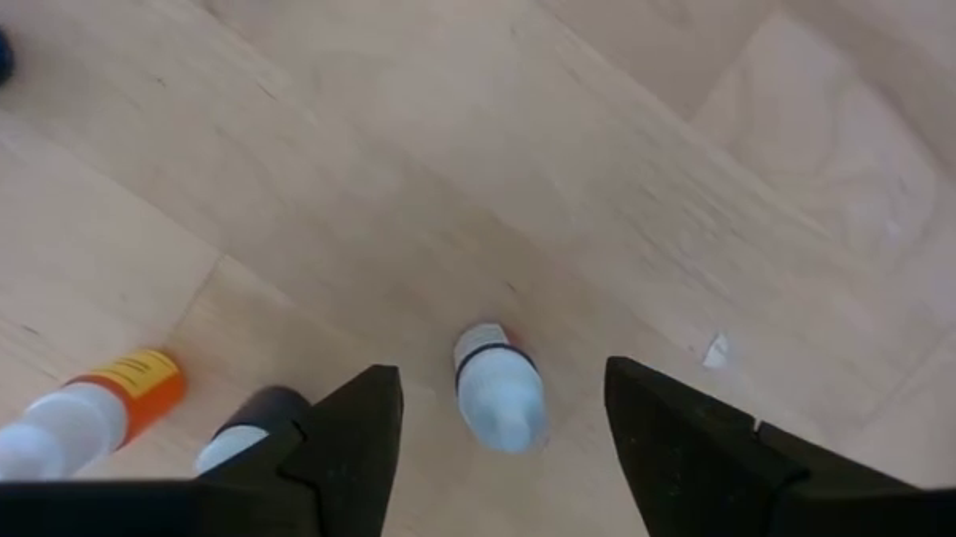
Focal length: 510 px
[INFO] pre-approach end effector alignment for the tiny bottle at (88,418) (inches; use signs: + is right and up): [-3.3, -0.2]
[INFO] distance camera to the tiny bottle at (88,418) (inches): 4.0
